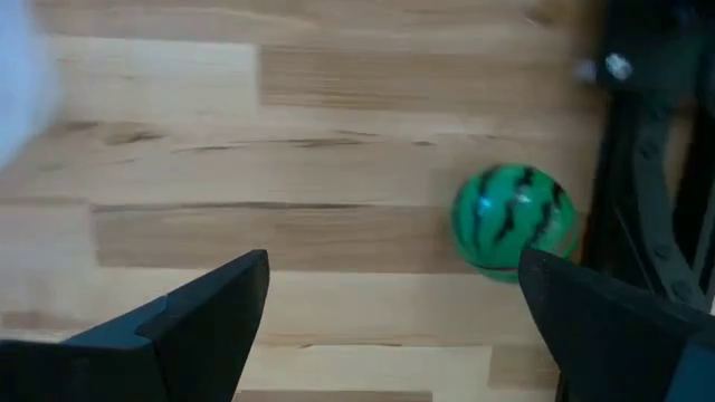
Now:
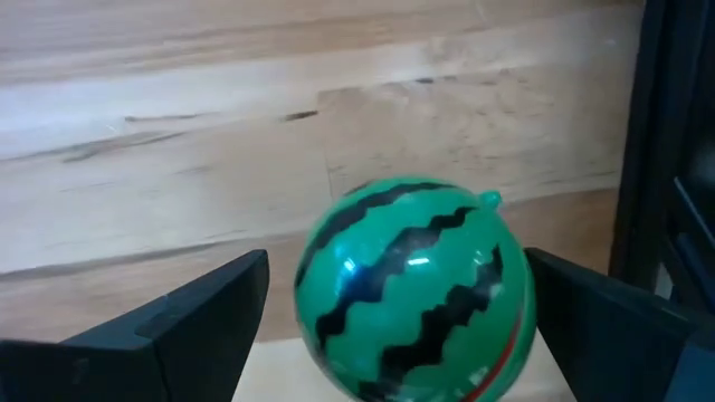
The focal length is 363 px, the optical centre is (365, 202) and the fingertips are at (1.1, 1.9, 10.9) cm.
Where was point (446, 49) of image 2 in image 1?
[503, 122]
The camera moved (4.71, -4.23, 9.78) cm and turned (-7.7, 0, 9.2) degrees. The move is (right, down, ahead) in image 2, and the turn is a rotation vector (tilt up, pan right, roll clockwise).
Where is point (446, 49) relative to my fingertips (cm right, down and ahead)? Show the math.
In image 1: (503, 122)
Lens distortion: small
Without the rotation = (503, 122) rotated by (7.7, 0, -9.2) degrees = (490, 47)
Shift in x = 490 - 446 = 44 px
Pixels from centre = 490 - 365 = 125 px
Depth = (focal length · move right - pixels from centre · move ahead) / shift = (363 · 4.71 - 125 · 9.78) / 44 = (1709.73 - 1222.5) / 44 = 487.23 / 44 = 11.1 cm
Right of the camera = (x - centre x) · depth / focal length = (446 - 365) · 11.1 / 363 = 2.5 cm
Down from the camera = (y - centre y) · depth / focal length = (49 - 202) · 11.1 / 363 = -4.7 cm
From the fingertips = (right, down, depth) - fingertips = (2.5, -4.7, 11.1) - (1.1, 1.9, 10.9) = (1.4, -6.6, 0.2) cm
Between the fingers? no
